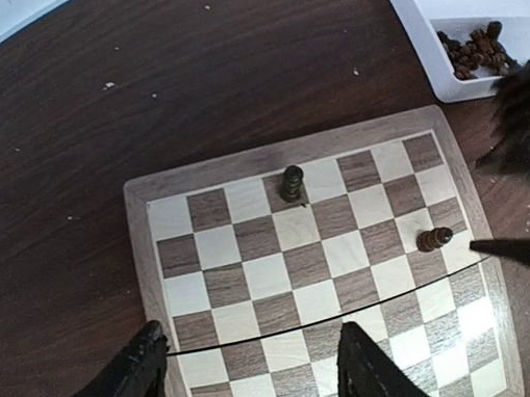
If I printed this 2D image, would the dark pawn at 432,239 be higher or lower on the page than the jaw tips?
higher
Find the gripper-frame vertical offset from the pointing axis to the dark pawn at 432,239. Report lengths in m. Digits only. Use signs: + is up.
-0.058
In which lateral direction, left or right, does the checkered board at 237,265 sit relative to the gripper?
left
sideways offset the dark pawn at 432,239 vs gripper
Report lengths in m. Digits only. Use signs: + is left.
-0.129
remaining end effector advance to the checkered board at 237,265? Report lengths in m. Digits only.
0.134
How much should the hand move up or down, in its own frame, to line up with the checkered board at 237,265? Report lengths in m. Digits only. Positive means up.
-0.089
